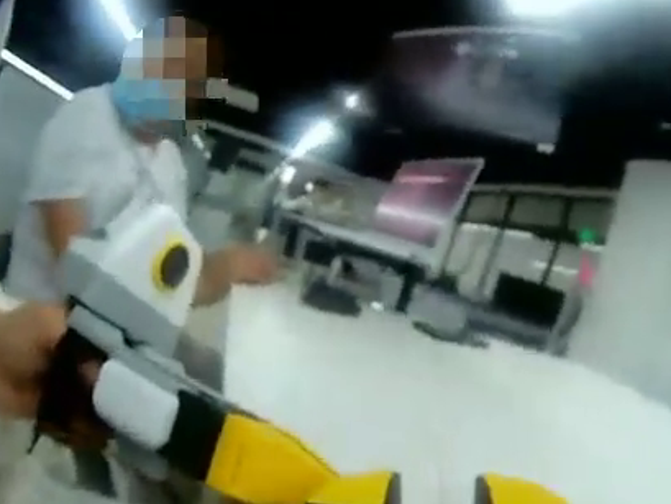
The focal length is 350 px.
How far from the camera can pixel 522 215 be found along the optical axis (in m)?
4.236

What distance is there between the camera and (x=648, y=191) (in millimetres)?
2342

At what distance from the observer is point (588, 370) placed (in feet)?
2.894

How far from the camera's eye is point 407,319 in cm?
71.5

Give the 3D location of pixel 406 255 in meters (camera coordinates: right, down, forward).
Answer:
(0.135, 0.006, 0.656)

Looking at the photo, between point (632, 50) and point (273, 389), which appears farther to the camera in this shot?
point (632, 50)

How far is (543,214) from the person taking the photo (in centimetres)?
395.4

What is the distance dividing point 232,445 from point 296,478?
2.4 cm

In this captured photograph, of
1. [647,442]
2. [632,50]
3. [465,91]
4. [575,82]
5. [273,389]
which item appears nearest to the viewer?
[273,389]

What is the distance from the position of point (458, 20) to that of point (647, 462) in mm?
2930

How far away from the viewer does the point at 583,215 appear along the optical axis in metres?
3.488

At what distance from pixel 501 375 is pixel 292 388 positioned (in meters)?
0.377

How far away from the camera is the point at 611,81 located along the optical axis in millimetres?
2059

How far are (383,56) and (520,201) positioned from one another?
414.6 centimetres

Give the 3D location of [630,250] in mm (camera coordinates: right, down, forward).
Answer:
(2708, -143, 2387)

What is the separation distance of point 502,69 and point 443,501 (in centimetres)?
85.1

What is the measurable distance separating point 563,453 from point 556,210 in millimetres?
4491

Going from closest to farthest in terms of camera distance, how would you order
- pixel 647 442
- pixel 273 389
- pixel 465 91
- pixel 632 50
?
pixel 273 389, pixel 647 442, pixel 465 91, pixel 632 50

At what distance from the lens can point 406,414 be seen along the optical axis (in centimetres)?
24.9

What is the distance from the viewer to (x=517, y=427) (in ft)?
0.891

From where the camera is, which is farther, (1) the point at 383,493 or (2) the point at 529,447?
(2) the point at 529,447

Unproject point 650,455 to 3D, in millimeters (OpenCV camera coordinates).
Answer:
(383, 246, 239)

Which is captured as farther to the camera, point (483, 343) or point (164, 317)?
point (483, 343)
